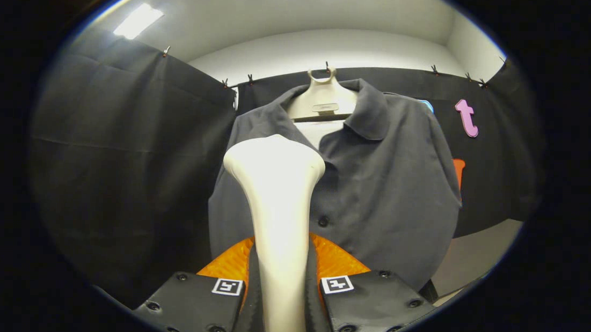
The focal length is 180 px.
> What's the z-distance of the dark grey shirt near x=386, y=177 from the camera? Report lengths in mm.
241 millimetres
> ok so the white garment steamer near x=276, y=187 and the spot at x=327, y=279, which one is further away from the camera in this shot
The white garment steamer near x=276, y=187
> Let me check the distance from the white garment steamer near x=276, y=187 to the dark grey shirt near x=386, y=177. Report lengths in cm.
19.0 centimetres
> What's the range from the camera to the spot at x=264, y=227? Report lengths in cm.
11.4 centimetres
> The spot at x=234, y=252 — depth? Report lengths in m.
0.101 metres
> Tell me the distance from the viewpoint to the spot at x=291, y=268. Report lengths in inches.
3.7 inches
